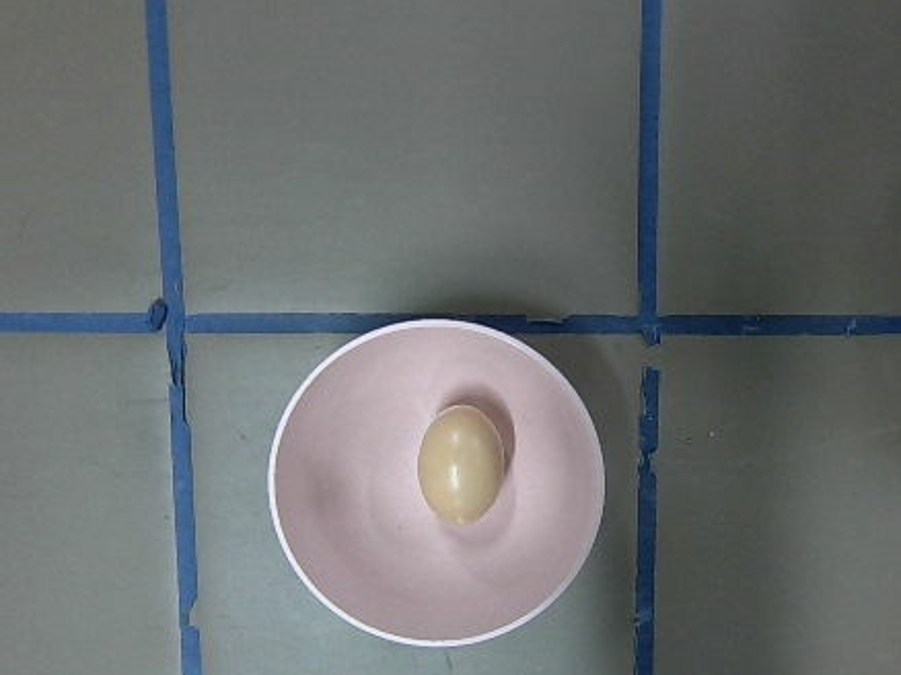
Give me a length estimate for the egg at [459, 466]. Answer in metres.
I'd put the egg at [459, 466] at 0.059 m.
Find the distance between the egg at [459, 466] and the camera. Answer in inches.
I'd estimate 18.0 in.
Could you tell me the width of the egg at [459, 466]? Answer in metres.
Something like 0.042 m.
